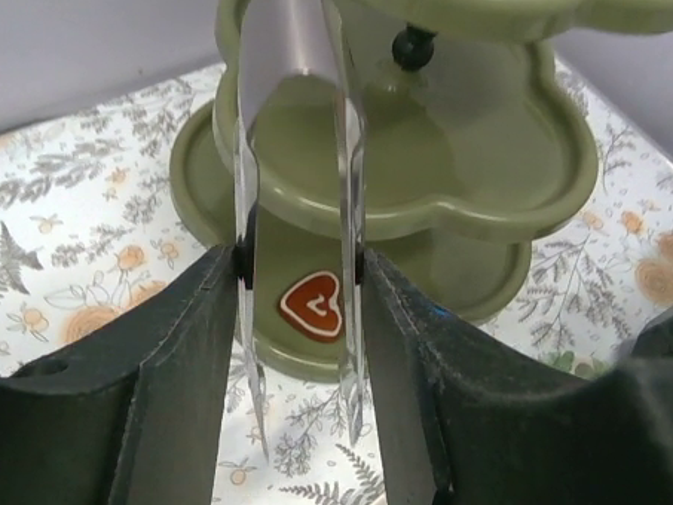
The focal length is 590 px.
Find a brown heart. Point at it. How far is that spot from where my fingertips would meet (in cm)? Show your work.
Where the fingertips would meet: at (299, 263), depth ≈ 14.9 cm
Brown heart: at (311, 302), depth ≈ 39.8 cm
Ahead = object depth - fingertip depth = 39.8 - 14.9 = 24.9 cm
Right of the fingertips ≈ 0.6 cm
Down from the fingertips ≈ 5.7 cm
Total distance = √(ahead² + right² + down²) = √(24.9² + 0.6² + 5.7²) = 25.6 cm
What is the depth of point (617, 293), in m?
0.450
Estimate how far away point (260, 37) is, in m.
0.140
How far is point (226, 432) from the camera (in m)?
0.356
